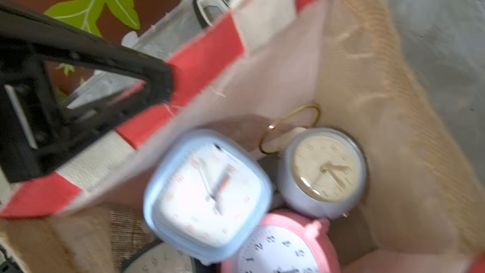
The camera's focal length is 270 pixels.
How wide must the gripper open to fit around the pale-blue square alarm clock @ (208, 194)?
91 millimeters
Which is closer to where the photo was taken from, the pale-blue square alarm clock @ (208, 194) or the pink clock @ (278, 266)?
the pale-blue square alarm clock
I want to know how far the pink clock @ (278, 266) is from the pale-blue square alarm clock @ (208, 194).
95 millimeters
